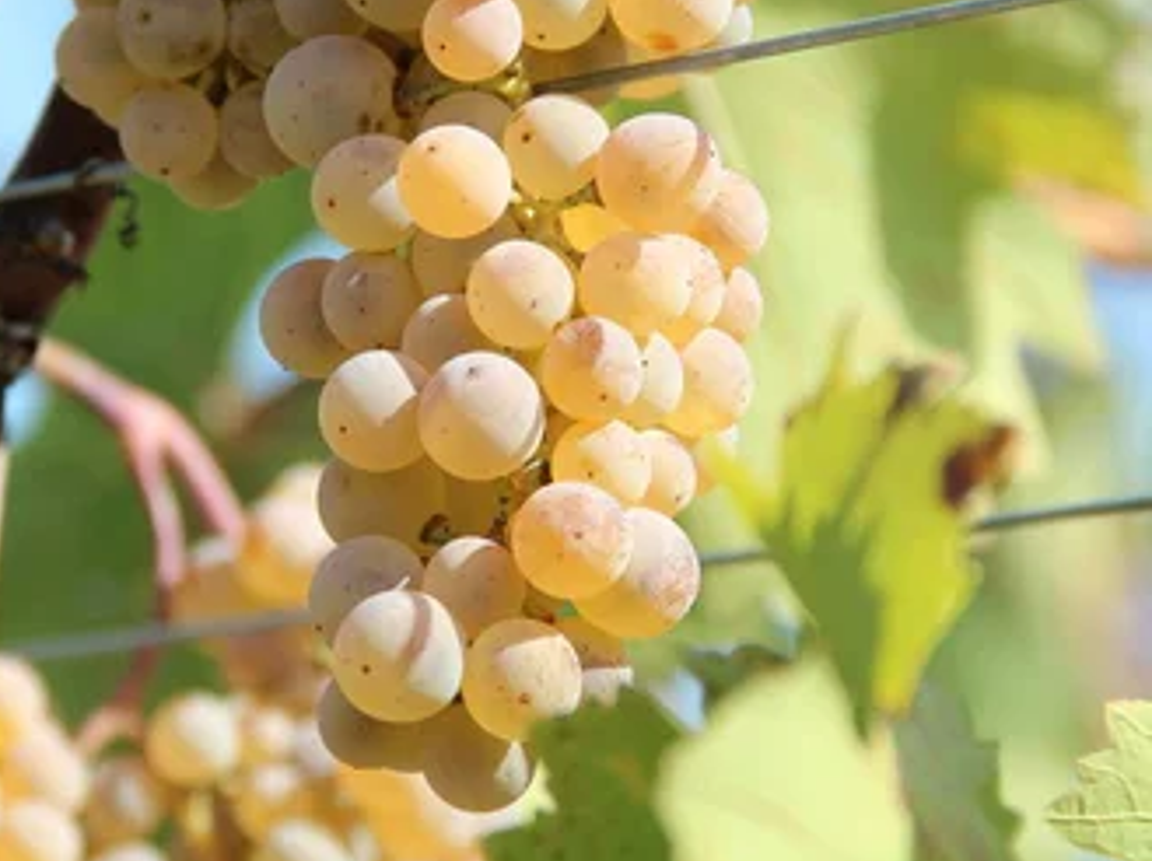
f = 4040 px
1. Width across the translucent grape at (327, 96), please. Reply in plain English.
Around 1.8cm across.
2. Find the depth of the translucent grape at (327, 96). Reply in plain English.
The translucent grape at (327, 96) sits about 51.6cm away.
